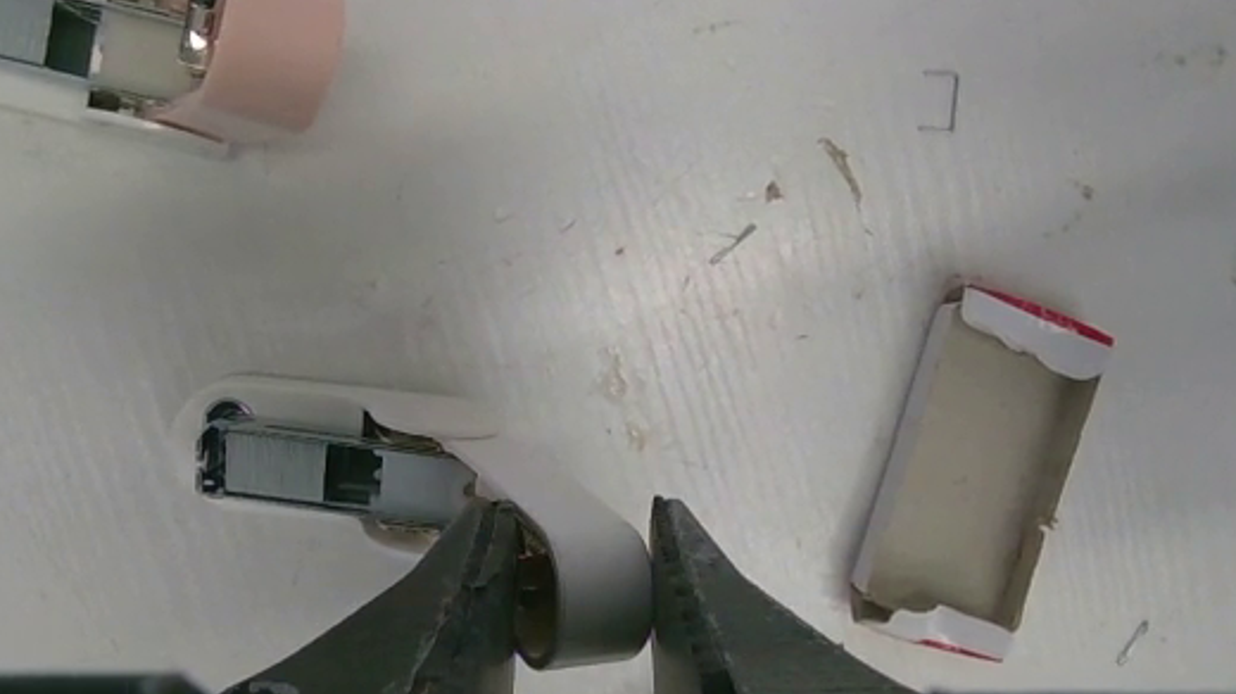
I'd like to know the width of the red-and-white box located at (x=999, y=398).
~3.9 centimetres
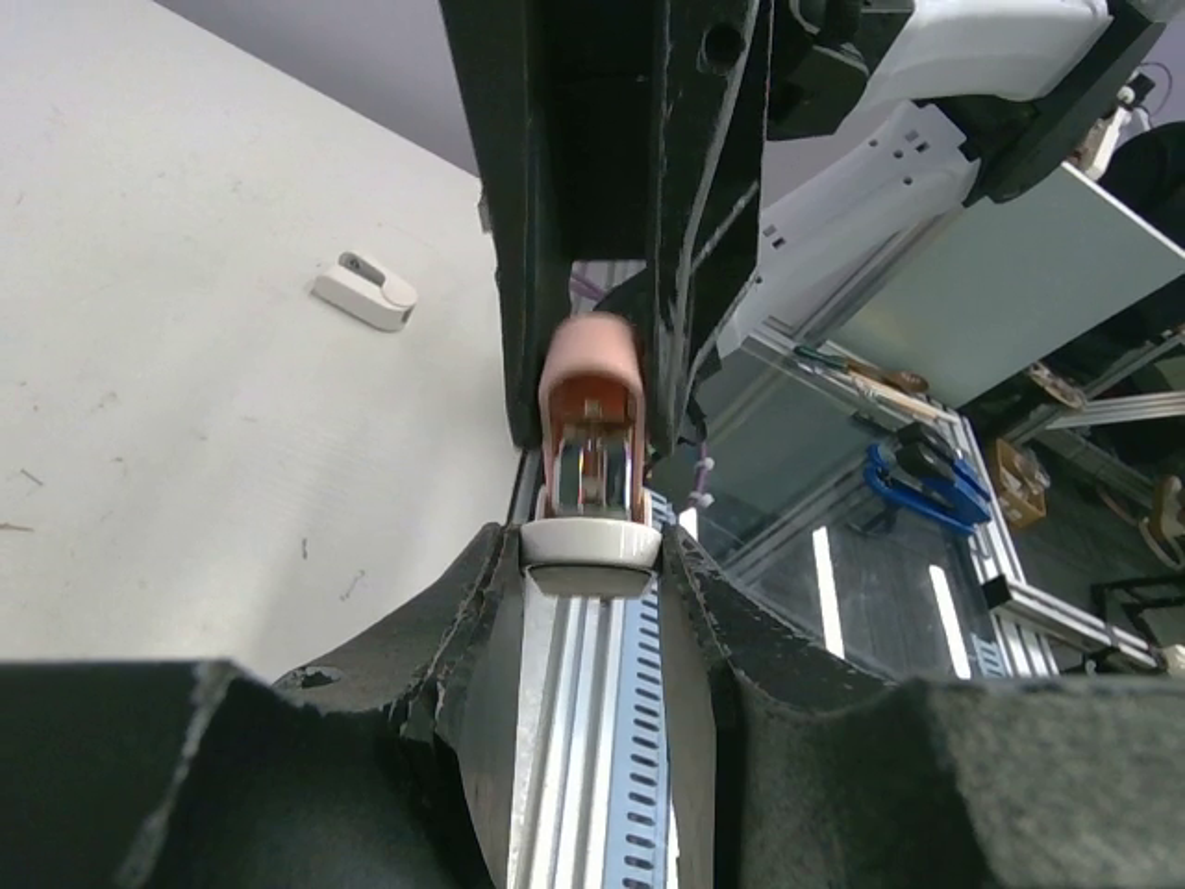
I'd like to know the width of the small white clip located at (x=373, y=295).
~4.1 centimetres
